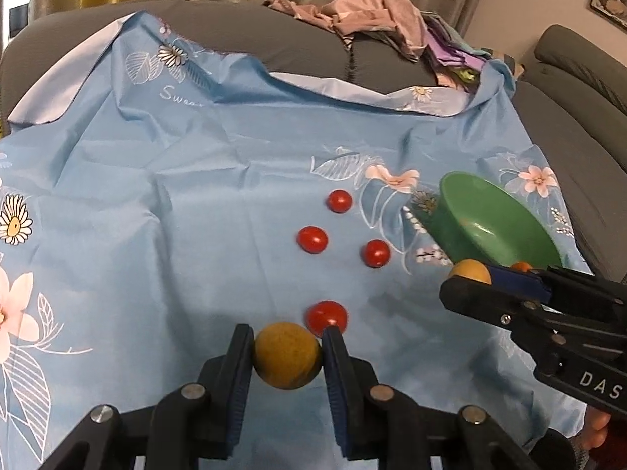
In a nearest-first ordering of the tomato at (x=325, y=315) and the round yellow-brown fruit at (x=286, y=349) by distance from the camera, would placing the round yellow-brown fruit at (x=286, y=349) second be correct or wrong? wrong
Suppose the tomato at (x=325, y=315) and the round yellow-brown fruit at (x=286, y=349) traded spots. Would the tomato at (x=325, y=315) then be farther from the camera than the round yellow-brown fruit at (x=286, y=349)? no
